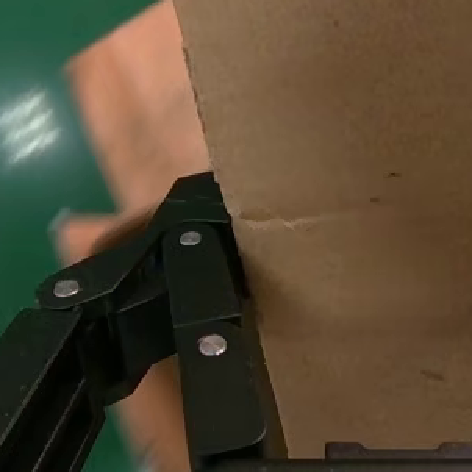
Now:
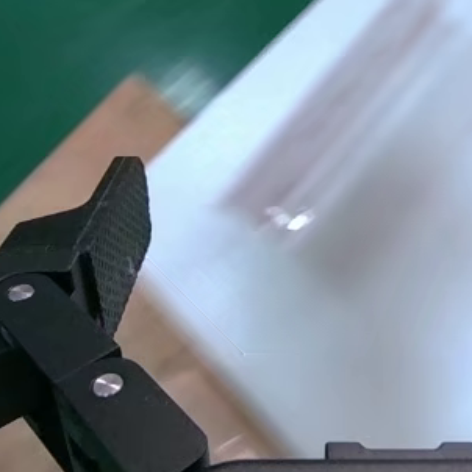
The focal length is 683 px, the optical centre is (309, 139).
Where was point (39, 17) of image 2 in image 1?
out of view
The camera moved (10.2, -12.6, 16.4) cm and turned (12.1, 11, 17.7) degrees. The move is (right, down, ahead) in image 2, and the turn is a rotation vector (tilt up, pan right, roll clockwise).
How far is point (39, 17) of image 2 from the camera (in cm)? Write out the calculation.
Match in image 1: out of view, so can't triangulate
Depth ≈ 40.5 cm
